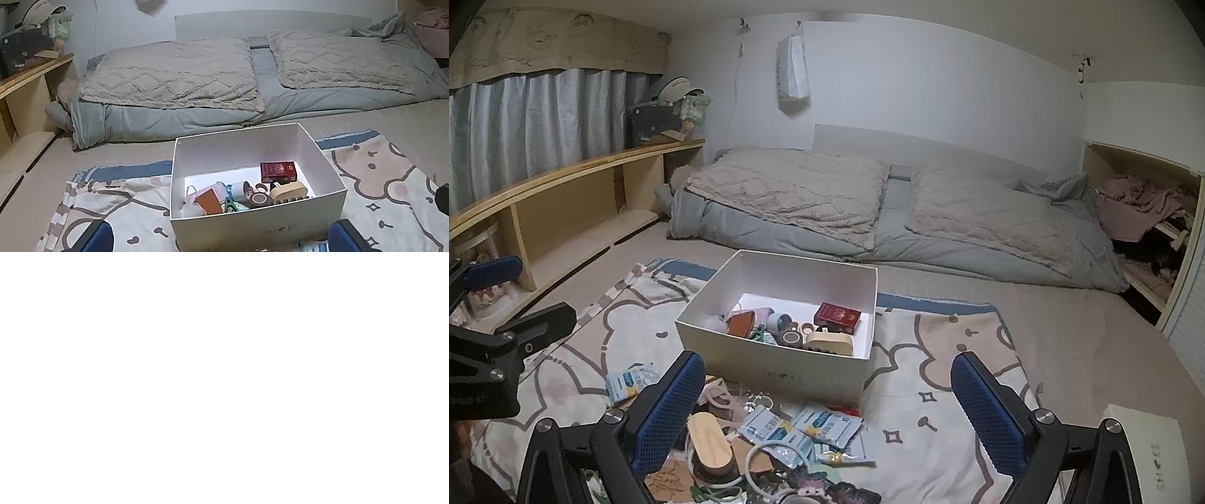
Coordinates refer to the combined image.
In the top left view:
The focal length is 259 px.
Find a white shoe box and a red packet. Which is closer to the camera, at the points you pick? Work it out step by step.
White shoe box: pixel (259, 233), depth ~ 42.5 cm
Red packet: pixel (277, 171), depth ~ 61.1 cm
Depths: 42.5 < 61.1
Closer to the camera: white shoe box
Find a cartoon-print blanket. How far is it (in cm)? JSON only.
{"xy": [398, 197], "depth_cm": 49.6}
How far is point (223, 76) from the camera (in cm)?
95.7
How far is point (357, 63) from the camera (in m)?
0.973
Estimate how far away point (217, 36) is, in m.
1.157
